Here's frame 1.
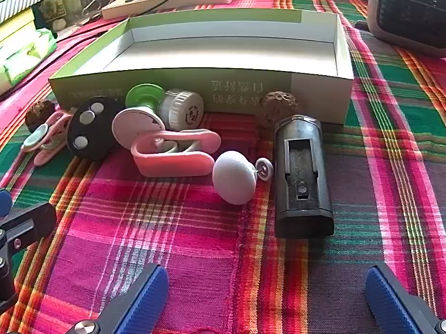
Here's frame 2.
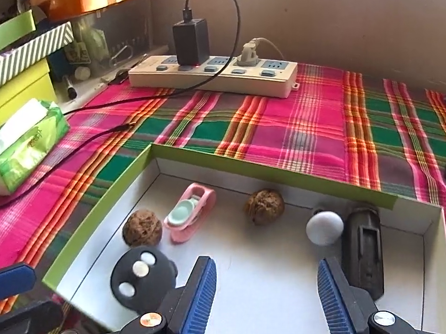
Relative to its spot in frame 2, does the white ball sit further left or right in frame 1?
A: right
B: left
B

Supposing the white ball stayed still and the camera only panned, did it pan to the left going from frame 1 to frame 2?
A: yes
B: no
A

